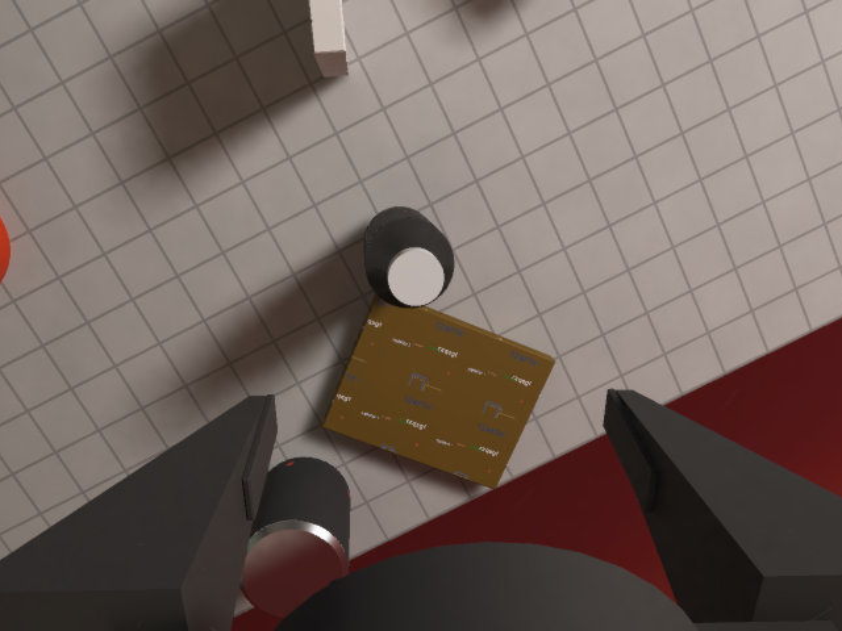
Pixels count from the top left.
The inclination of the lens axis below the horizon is 76°.
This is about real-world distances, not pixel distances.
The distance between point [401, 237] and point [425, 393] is 0.18 m.
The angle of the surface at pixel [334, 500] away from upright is 0°.
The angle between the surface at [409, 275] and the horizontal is 0°.
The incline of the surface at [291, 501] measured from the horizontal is 90°.
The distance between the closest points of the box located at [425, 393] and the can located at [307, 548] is 0.03 m.
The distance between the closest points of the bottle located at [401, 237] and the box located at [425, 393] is 0.01 m.
